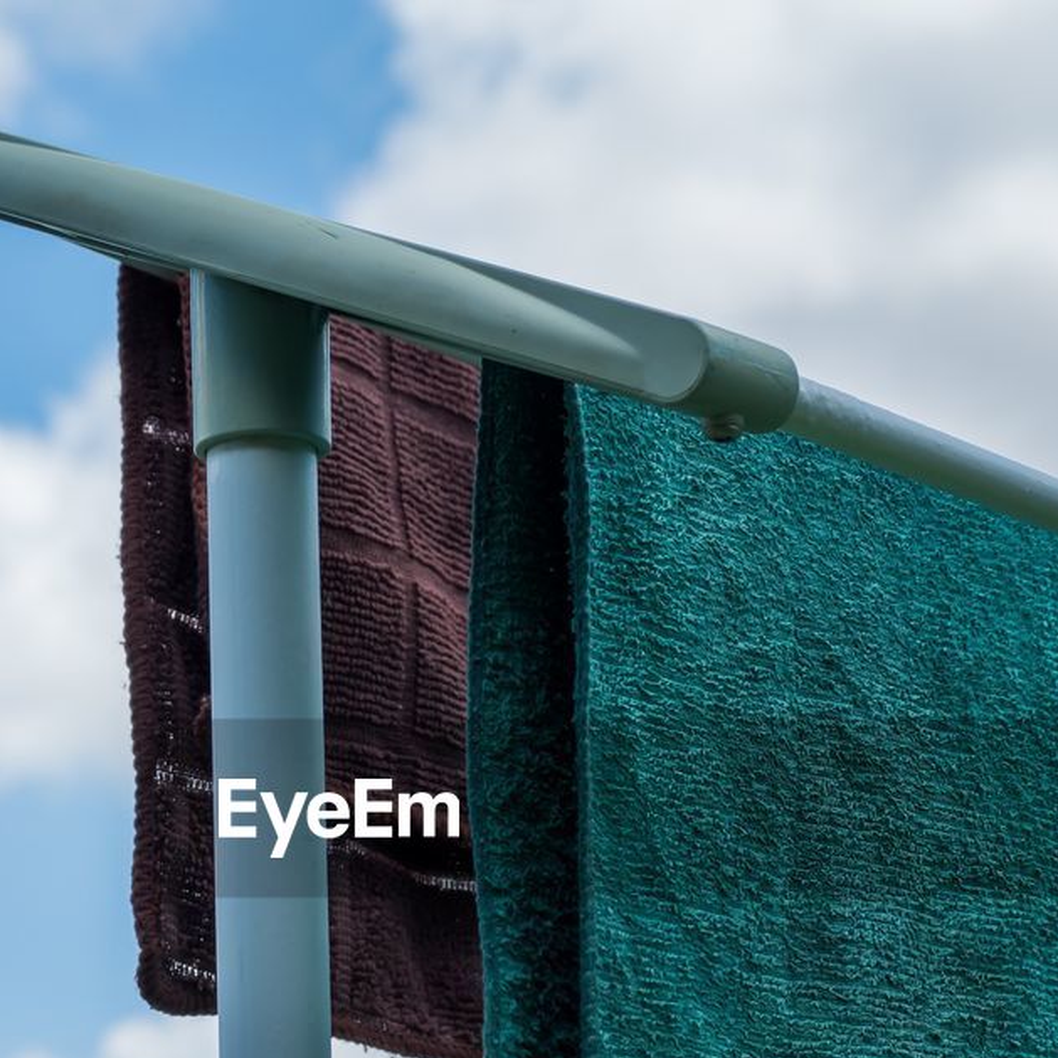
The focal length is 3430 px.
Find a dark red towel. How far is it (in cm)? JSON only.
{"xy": [362, 670], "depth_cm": 75.3}
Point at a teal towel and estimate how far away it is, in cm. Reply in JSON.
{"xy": [973, 999], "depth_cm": 73.3}
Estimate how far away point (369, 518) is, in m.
0.763
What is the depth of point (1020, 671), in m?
0.778
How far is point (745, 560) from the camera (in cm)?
71.9
